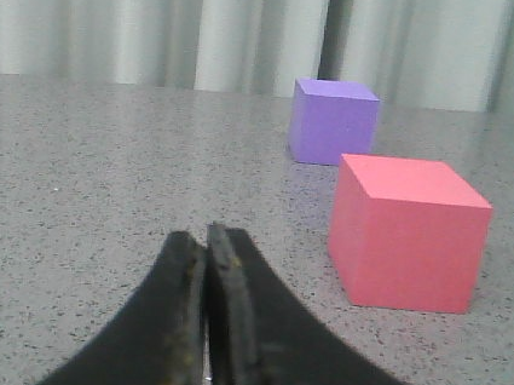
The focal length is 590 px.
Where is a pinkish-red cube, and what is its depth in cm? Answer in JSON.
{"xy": [409, 222], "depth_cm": 28.8}
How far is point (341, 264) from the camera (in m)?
0.326
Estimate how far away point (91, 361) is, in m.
0.071
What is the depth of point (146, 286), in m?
0.095
